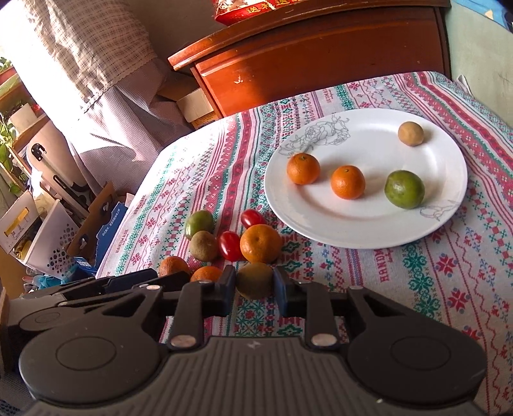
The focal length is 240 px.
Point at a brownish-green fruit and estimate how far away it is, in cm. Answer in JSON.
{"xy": [254, 281], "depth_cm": 13.2}
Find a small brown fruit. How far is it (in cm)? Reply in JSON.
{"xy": [410, 133], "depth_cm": 18.3}
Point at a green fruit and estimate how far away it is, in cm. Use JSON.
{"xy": [404, 189], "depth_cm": 14.8}
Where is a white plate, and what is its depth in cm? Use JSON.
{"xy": [368, 230], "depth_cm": 15.9}
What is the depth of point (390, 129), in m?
0.228
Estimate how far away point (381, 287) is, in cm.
13.7
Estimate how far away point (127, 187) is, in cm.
60.8
